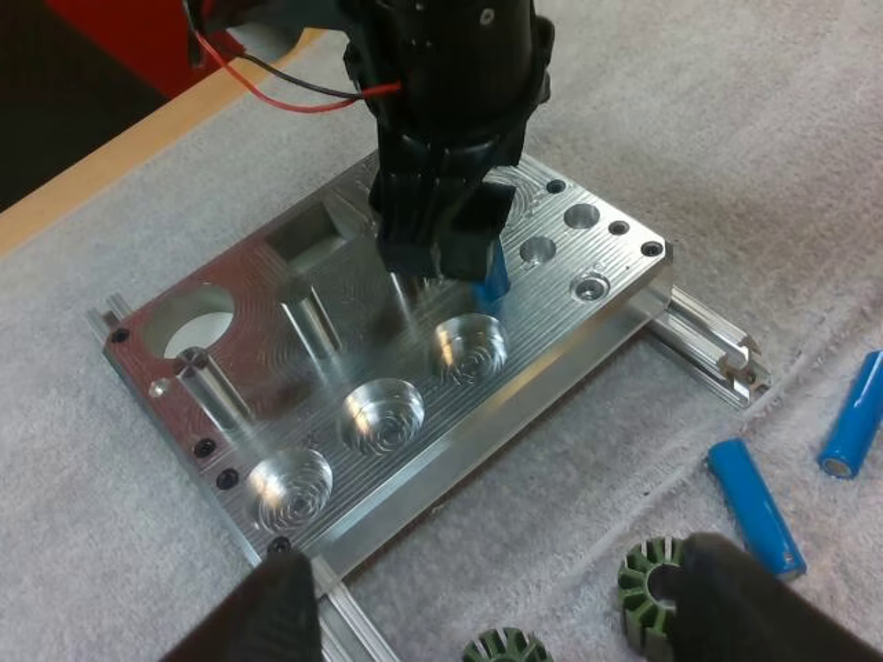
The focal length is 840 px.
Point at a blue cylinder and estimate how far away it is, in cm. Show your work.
Pixel: (765, 531)
Endpoints: (720, 443), (788, 579)
Apparent size = √((788 − 720)² + (579 − 443)²) = 152 px
Physical size ≈ 6.6 cm
Distance = focal length × physical size ÷ apparent size = 840 × 6.6 ÷ 152 = 36.5 cm
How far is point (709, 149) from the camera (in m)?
0.524
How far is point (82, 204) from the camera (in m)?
0.610
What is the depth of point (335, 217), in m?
0.473
